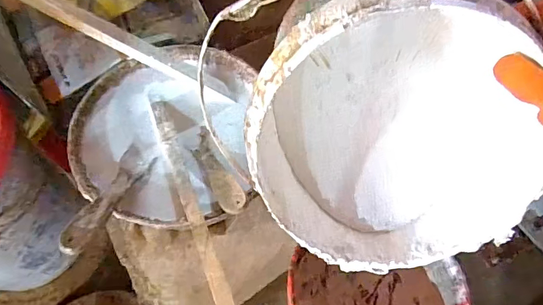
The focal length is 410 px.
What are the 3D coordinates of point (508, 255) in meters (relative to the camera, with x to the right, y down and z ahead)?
(0.726, 0.317, 1.250)

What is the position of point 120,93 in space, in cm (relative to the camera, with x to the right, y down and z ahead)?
(-21.6, -8.4, 59.5)

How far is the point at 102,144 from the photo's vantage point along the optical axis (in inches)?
21.82

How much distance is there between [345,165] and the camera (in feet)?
1.512

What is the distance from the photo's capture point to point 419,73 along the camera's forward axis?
1.671 ft

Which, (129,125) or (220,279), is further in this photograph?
(129,125)

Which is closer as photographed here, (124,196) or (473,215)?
(473,215)

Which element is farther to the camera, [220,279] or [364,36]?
[364,36]

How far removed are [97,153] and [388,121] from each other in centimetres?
37.3

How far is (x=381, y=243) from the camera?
17.12 inches

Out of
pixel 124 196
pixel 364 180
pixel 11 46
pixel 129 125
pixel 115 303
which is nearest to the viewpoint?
pixel 364 180

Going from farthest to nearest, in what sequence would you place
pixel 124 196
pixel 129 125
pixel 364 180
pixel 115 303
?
pixel 115 303 → pixel 129 125 → pixel 124 196 → pixel 364 180

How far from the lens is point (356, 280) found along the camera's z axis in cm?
56.6

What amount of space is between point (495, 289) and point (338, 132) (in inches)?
42.86

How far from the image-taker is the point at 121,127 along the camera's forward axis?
0.569 meters

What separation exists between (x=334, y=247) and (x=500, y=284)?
43.40 inches

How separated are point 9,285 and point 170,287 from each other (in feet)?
1.519

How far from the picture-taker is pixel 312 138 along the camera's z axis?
475mm

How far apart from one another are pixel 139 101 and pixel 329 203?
0.314 m

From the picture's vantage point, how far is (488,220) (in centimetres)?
39.8

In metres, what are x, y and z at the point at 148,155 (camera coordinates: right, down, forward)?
(-0.162, 0.004, 0.547)

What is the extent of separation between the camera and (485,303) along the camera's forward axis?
1.272 meters
